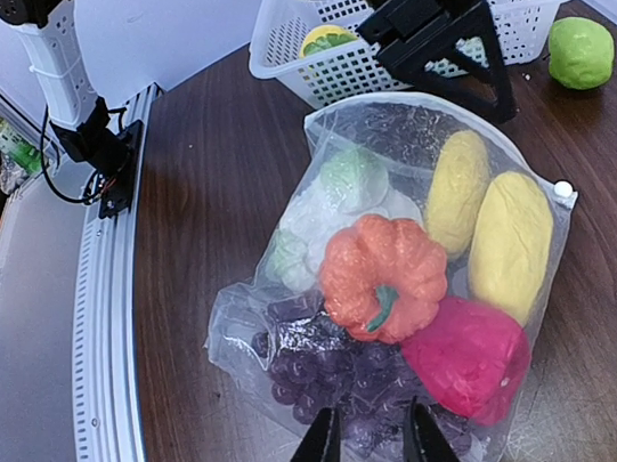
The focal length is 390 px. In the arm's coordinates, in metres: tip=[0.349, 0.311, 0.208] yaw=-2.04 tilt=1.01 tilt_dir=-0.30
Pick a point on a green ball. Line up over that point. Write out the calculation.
Green ball: at (579, 43)
Spot straight below the gripper: (443, 429)
Error right in the image ~ 0.179 m
Error up in the image ~ 0.293 m
Image right, in the arm's axes = (cos(yaw), sin(yaw)) = (cos(-2.04), sin(-2.04)) = (-0.452, -0.892)
Image up, in the arm's axes = (-sin(yaw), cos(yaw)) = (0.892, -0.452)
Move = error right * image right + error up * image up = 0.179 * (-0.452, -0.892) + 0.293 * (0.892, -0.452) = (0.180, -0.292) m
New position = tip + move = (0.349, 0.311) + (0.180, -0.292) = (0.529, 0.019) m
Length of the move = sqrt(0.180**2 + (-0.292)**2) = 0.343 m
Already lined up (within 0.02 m)? 0.343 >= 0.02, so no
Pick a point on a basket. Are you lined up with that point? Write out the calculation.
Basket: at (277, 40)
Spot straight below the gripper: (443, 429)
Error right in the image ~ -0.136 m
Error up in the image ~ 0.405 m
Image right, in the arm's axes = (cos(yaw), sin(yaw)) = (cos(-2.04), sin(-2.04)) = (-0.452, -0.892)
Image up, in the arm's axes = (-sin(yaw), cos(yaw)) = (0.892, -0.452)
Move = error right * image right + error up * image up = -0.136 * (-0.452, -0.892) + 0.405 * (0.892, -0.452) = (0.423, -0.062) m
New position = tip + move = (0.349, 0.311) + (0.423, -0.062) = (0.772, 0.249) m
Length of the move = sqrt(0.423**2 + (-0.062)**2) = 0.428 m
Lined up (within 0.02 m)? 0.428 >= 0.02, so no
